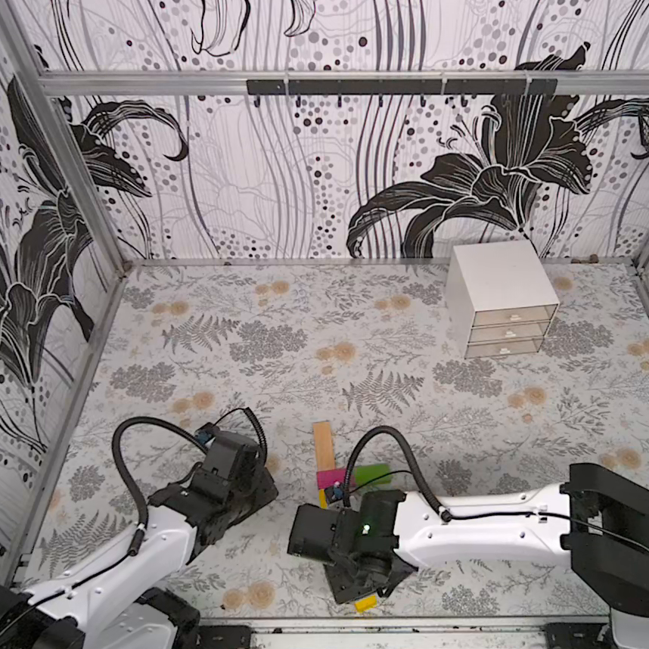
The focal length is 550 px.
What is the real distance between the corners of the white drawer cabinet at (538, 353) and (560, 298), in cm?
14.3
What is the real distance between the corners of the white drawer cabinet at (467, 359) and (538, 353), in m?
0.149
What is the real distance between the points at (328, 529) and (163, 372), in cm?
56.0
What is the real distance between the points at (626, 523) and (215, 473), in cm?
45.9
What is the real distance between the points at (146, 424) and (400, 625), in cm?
45.8
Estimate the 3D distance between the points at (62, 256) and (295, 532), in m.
0.745
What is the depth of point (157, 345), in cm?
110.0
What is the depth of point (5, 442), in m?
0.891
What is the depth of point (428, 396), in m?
1.018
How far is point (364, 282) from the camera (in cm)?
119.9
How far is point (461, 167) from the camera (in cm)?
109.6
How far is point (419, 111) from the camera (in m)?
1.010
